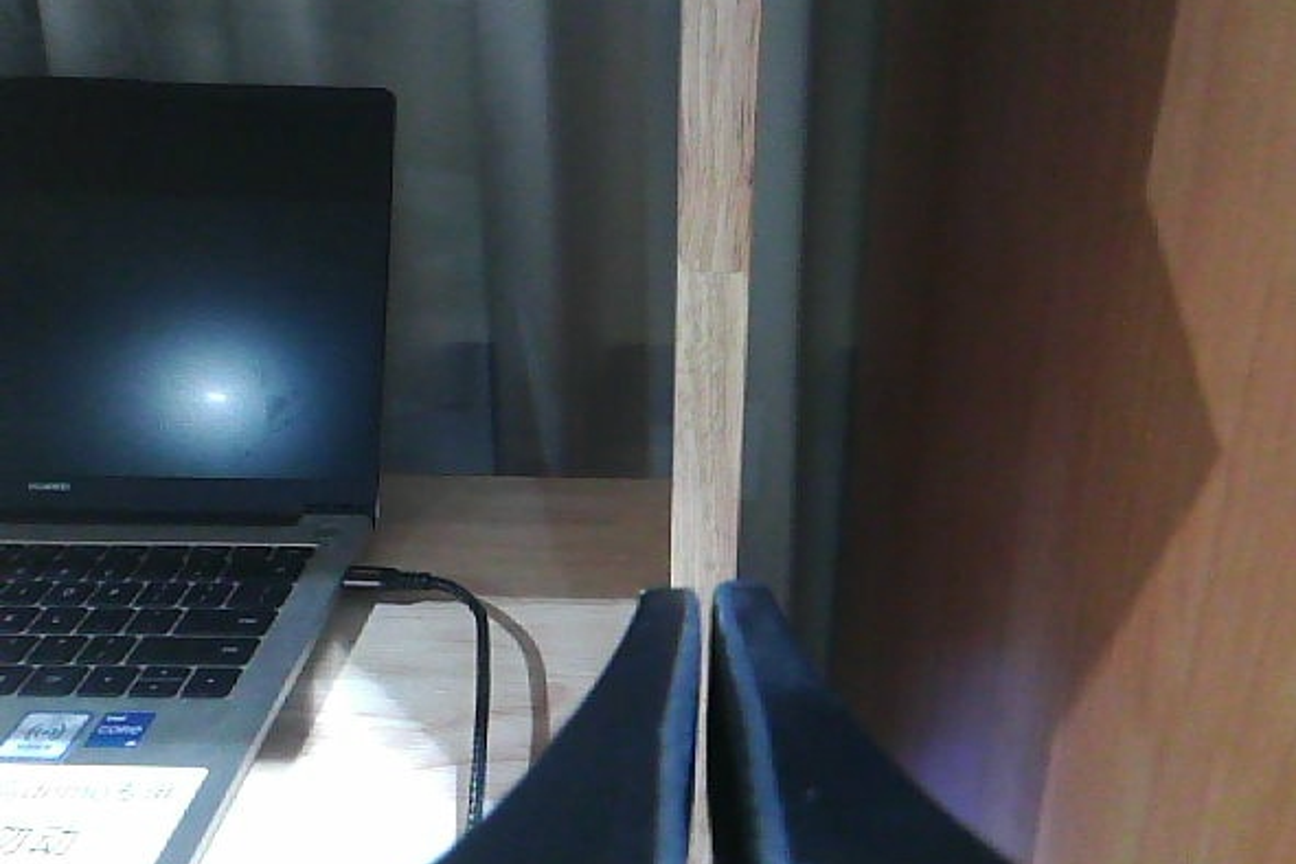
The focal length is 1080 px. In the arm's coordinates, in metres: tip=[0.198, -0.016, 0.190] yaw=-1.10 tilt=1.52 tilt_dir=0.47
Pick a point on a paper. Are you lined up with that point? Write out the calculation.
Paper: at (80, 825)
Where the gripper would land if lowered vertically: below the image
Offset right in the image ≈ -0.178 m
Offset up in the image ≈ 0.161 m
Image right, in the arm's axes = (cos(yaw), sin(yaw)) = (cos(-1.10), sin(-1.10)) = (0.454, -0.891)
Image up, in the arm's axes = (-sin(yaw), cos(yaw)) = (0.891, 0.454)
Move = offset right × image right + offset up × image up = -0.178 × (0.454, -0.891) + 0.161 × (0.891, 0.454) = (0.063, 0.232) m
New position = tip + move = (0.198, -0.016) + (0.063, 0.232) = (0.261, 0.216) m
Distance to move = √(0.063² + 0.232²) = 0.240 m
Lined up (within 0.02 m)? 0.240 ≥ 0.02, so no
